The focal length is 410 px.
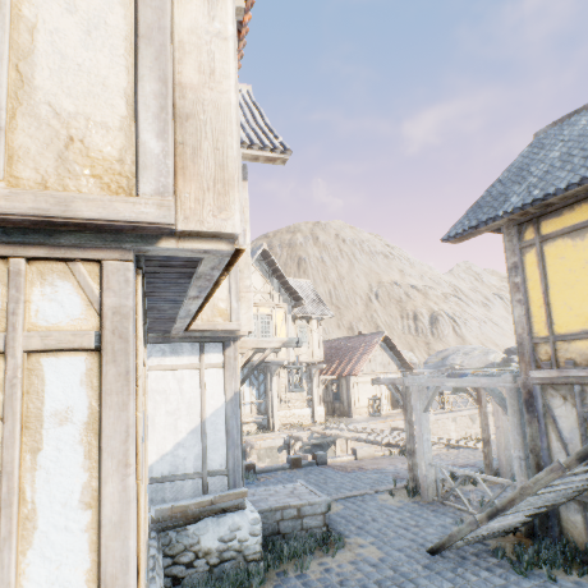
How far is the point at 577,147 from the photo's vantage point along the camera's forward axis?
25.2 ft

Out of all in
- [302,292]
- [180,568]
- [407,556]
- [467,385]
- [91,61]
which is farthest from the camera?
[302,292]

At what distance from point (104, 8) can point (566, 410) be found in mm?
8012

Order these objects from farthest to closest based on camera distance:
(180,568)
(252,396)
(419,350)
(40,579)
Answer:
(419,350) → (252,396) → (180,568) → (40,579)

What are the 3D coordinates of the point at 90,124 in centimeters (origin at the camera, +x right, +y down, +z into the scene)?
(-102, -83, 206)

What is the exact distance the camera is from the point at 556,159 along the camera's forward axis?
8.01 meters

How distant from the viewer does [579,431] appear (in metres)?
6.66

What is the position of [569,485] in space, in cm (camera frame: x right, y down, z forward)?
(401, 281, 594)

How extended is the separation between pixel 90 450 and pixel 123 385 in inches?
13.6

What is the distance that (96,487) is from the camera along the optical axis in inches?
74.7

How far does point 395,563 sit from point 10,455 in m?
6.88

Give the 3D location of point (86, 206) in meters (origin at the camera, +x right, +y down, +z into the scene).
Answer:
(-0.98, -0.40, 1.92)

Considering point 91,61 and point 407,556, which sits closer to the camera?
point 91,61

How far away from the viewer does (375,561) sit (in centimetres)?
674

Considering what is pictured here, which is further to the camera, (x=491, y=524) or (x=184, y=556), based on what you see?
(x=491, y=524)

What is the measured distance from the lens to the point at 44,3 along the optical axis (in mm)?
2106

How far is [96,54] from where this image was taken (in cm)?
214

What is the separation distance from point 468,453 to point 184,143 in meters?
16.2

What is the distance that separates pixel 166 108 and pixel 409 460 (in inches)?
419

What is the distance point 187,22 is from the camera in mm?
2351

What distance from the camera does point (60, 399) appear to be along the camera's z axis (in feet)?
6.32

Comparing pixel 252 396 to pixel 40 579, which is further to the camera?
pixel 252 396

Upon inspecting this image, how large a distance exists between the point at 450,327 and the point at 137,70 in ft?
264
